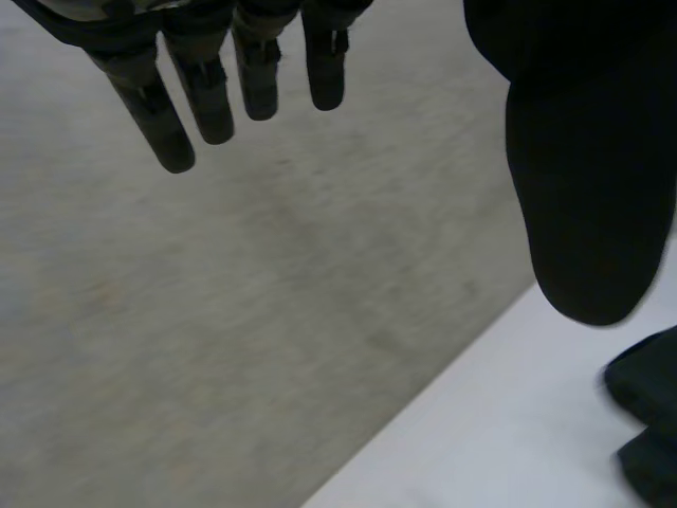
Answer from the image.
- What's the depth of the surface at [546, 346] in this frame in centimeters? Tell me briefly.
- The depth at the surface at [546, 346] is 53.5 centimeters.
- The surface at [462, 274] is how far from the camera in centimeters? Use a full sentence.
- From where the picture was taken, the surface at [462, 274] is about 71.0 centimeters away.
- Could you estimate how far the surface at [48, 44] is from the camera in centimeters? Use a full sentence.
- The camera sees the surface at [48, 44] at a depth of 60.3 centimeters.
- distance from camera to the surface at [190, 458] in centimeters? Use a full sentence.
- The distance from the camera to the surface at [190, 458] is 57.4 centimeters.
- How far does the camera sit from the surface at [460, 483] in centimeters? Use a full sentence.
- From the lens, the surface at [460, 483] is about 41.5 centimeters away.
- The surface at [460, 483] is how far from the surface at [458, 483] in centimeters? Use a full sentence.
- A straight line from the surface at [458, 483] to the surface at [460, 483] would be 0.2 centimeters long.
